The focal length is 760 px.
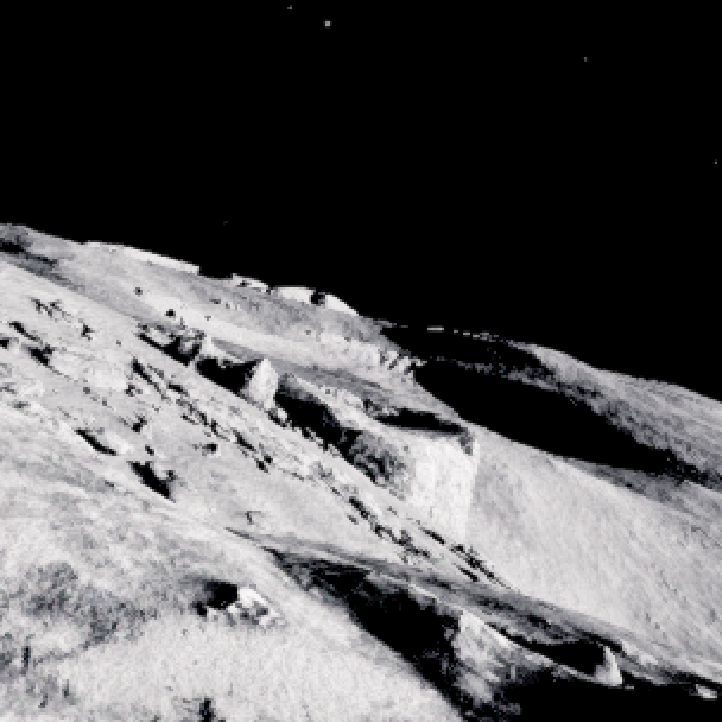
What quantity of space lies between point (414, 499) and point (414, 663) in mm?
39225

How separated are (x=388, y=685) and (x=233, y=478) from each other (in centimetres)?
1344

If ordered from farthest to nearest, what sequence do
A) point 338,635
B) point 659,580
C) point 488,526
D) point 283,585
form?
point 659,580 → point 488,526 → point 283,585 → point 338,635

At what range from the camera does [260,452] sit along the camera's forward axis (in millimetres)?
25672

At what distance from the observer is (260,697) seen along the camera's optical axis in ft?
20.2

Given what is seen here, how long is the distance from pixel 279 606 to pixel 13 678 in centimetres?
302

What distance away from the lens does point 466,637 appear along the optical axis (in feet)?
29.2

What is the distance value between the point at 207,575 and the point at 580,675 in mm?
4710

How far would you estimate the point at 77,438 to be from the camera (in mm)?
12268

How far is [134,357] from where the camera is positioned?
3068 centimetres

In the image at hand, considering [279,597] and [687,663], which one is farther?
[687,663]

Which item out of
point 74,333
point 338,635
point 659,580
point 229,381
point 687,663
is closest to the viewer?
point 338,635

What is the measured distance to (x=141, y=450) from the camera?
17.3 meters

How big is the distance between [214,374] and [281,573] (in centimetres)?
3237

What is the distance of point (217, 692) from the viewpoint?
5.96m

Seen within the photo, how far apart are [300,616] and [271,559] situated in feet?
8.00

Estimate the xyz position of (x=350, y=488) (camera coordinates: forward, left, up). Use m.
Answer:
(29.83, 0.61, -4.69)

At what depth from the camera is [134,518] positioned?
8.54 meters

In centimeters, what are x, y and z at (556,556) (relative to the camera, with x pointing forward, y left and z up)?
(7514, -1707, -1730)

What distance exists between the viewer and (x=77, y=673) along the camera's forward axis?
18.1 ft

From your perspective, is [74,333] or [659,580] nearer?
[74,333]

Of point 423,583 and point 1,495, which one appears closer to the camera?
point 1,495

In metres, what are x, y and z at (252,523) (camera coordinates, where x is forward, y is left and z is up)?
(16.91, 2.45, -3.48)
